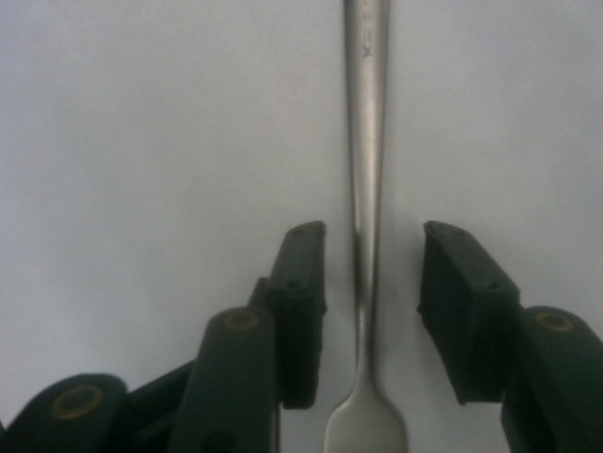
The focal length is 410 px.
Q1. Tell me the distance from the camera to pixel <334, 418>.
A. 117 mm
B. 69 mm
A1. A

Q2. Tell me the distance from the camera to pixel <300, 67>.
A. 56 mm
B. 122 mm
A2. B

Q3. Tell me the distance from the camera to the fork handle at <366, 142>.
A. 176 mm
B. 116 mm
A3. B

Q4. Tell me the distance from the camera to pixel <419, 387>.
A. 113 mm
B. 75 mm
A4. A

Q5. Tell me the distance from the camera to pixel <40, 185>.
A. 137 mm
B. 236 mm
A5. A

